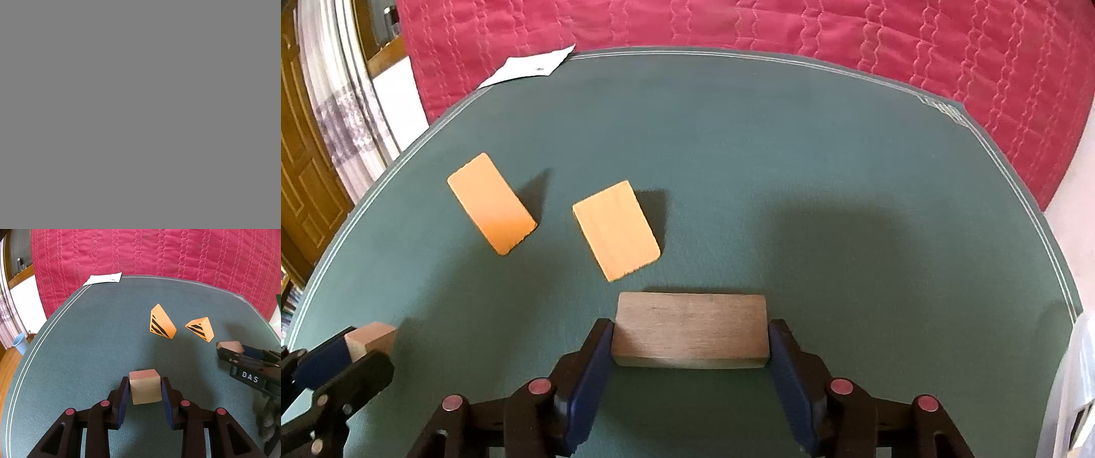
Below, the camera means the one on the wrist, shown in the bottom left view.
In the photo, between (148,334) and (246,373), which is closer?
(246,373)

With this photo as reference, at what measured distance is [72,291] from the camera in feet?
1.765

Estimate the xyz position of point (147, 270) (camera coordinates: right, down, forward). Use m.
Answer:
(0.027, -0.330, 0.476)

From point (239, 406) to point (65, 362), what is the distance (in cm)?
27.1

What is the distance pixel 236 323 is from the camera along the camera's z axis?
9.89 inches

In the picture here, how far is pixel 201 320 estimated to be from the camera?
196 mm

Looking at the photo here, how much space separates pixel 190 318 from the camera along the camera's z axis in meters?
0.248

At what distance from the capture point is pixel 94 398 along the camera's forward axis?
12.9 cm

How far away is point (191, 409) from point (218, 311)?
1.036ft

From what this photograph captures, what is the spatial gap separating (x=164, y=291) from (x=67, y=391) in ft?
1.158

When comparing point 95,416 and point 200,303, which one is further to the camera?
point 200,303

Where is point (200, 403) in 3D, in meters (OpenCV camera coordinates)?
(0.073, 0.074, 0.123)

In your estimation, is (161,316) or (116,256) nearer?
(161,316)

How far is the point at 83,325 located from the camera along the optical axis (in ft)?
0.741

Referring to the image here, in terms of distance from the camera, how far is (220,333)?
21.6 centimetres

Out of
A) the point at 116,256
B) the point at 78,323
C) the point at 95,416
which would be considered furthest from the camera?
the point at 116,256

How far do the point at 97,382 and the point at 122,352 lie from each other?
5.8cm

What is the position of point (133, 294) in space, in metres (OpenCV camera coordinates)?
(-0.021, -0.140, 0.325)

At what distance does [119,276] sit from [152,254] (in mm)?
178

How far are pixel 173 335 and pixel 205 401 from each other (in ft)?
0.399

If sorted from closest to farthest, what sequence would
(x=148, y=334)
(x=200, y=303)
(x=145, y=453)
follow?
(x=145, y=453) < (x=148, y=334) < (x=200, y=303)

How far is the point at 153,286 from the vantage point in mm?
373

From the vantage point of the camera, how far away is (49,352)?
0.177 meters
